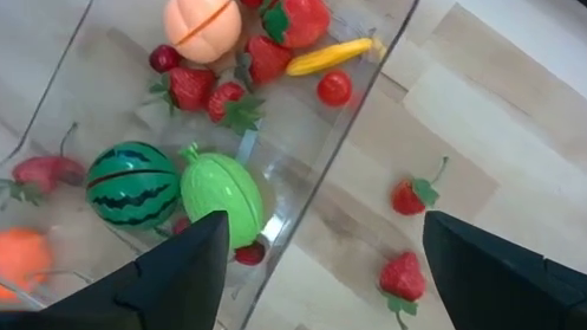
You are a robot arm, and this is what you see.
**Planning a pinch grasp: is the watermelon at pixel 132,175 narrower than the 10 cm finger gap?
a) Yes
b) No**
a)

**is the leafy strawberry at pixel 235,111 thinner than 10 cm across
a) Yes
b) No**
a)

